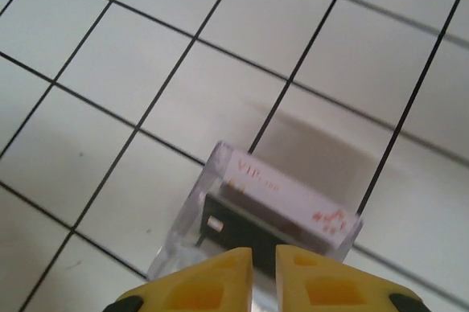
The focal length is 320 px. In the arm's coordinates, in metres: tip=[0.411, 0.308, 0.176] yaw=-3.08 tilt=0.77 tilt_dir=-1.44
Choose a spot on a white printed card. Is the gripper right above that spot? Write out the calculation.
White printed card: at (281, 202)
Going straight down, the gripper lands at: (276, 253)
Error right in the image ≈ 0.005 m
Error up in the image ≈ 0.032 m
Image right, in the arm's axes = (cos(yaw), sin(yaw)) = (cos(-3.08), sin(-3.08)) = (-0.998, -0.062)
Image up, in the arm's axes = (-sin(yaw), cos(yaw)) = (0.062, -0.998)
Move = error right · image right + error up · image up = 0.005 · (-0.998, -0.062) + 0.032 · (0.062, -0.998) = (-0.003, -0.032) m
New position = tip + move = (0.411, 0.308) + (-0.003, -0.032) = (0.408, 0.276) m
Length of the move = √((-0.003)² + (-0.032)²) = 0.032 m
Lined up (within 0.02 m)? 0.032 ≥ 0.02, so no
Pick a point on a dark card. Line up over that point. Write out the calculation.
Dark card: at (232, 227)
Going straight down, the gripper lands at: (276, 253)
Error right in the image ≈ -0.028 m
Error up in the image ≈ 0.017 m
Image right, in the arm's axes = (cos(yaw), sin(yaw)) = (cos(-3.08), sin(-3.08)) = (-0.998, -0.062)
Image up, in the arm's axes = (-sin(yaw), cos(yaw)) = (0.062, -0.998)
Move = error right · image right + error up · image up = -0.028 · (-0.998, -0.062) + 0.017 · (0.062, -0.998) = (0.029, -0.015) m
New position = tip + move = (0.411, 0.308) + (0.029, -0.015) = (0.440, 0.293) m
Length of the move = √(0.029² + (-0.015)²) = 0.033 m
Lined up before the move (within 0.02 m)? 0.033 ≥ 0.02, so no
